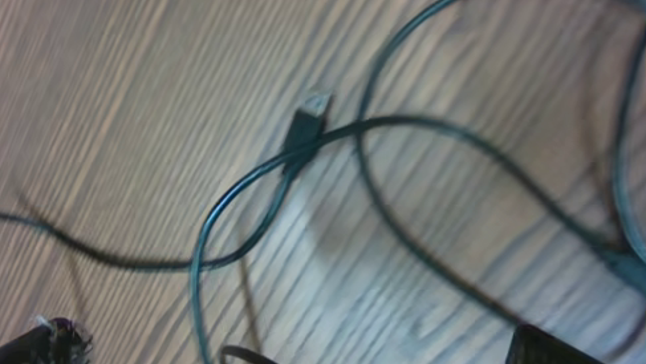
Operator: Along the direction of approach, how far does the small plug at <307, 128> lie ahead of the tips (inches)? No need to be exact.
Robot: roughly 6 in
